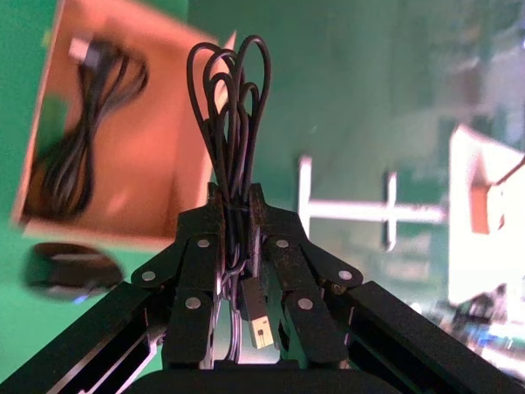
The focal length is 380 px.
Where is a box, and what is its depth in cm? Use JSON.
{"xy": [151, 158], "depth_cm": 45.8}
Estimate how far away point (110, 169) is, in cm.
42.5
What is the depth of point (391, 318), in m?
0.09
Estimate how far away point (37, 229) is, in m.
0.36
